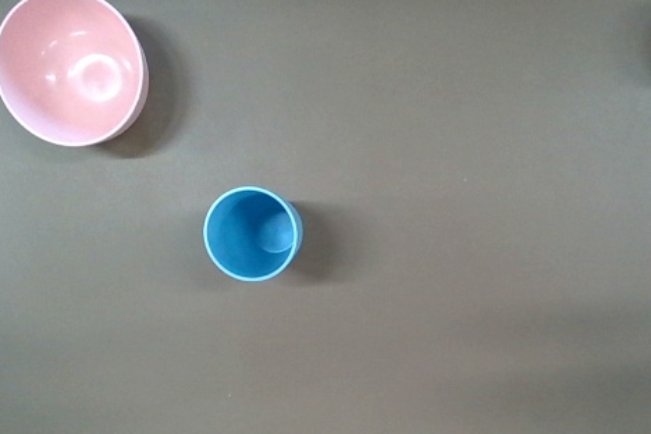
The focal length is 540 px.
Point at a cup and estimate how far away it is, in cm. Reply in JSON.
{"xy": [252, 232], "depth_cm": 54.7}
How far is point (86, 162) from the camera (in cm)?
54.5
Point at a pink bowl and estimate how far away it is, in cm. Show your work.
Position in the image: (70, 63)
Edges: (3, 100), (133, 35)
Size in the image = √((133 - 3)² + (100 - 35)²) = 145 px
Physical size ≈ 13.2 cm
Distance = focal length × physical size / size in the image = 540 × 13.2 / 145 = 49.2 cm
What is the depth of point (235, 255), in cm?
49.4
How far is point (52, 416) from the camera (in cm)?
59.1
